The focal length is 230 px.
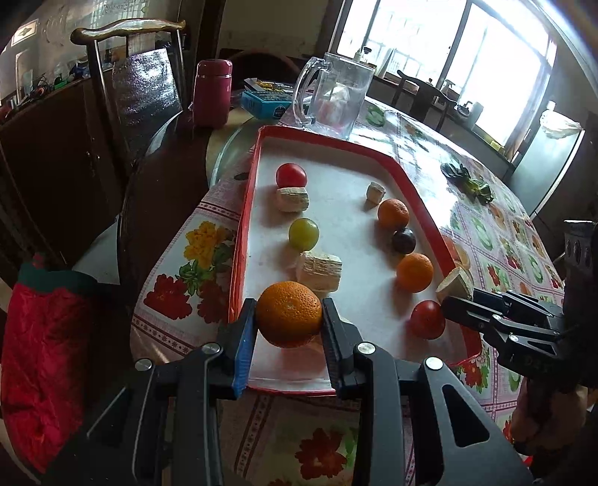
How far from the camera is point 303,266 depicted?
0.514 feet

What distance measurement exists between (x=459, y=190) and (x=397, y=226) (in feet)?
1.105

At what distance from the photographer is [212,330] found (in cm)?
14.5

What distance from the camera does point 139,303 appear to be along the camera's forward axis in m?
0.148

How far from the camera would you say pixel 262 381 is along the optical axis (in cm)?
12.1

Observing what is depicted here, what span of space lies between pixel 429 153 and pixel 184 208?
53.3 cm

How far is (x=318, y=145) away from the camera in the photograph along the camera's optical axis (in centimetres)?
30.3

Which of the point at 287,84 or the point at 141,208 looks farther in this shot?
the point at 287,84

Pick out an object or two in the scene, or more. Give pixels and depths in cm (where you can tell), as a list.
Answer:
- blue box [265,102]: 34.8 cm
- wooden chair [142,86]: 37.9 cm
- red-rimmed white tray [258,157]
- maroon flask [212,93]: 32.6 cm
- red cushion [40,354]
- dark plum [404,241]: 21.0 cm

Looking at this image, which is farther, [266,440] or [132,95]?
[132,95]

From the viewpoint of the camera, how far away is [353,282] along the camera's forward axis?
18.6cm

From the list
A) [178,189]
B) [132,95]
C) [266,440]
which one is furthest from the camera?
[132,95]

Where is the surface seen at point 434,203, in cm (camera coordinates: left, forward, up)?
(-24.6, 32.4, 7.1)

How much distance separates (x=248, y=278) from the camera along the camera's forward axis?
0.167 meters

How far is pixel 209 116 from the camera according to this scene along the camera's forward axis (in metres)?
0.358

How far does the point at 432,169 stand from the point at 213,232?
0.470 m

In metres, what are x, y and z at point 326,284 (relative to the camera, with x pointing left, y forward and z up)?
(-0.027, 0.158, -0.027)

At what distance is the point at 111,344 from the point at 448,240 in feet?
1.776
